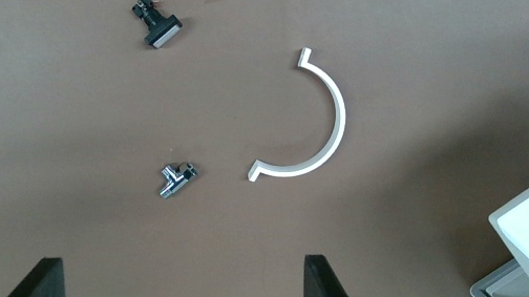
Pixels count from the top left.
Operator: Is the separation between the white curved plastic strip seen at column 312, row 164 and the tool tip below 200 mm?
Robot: no
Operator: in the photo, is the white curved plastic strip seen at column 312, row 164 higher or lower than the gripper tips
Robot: higher
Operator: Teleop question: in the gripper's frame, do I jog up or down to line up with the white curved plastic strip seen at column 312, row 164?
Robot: down
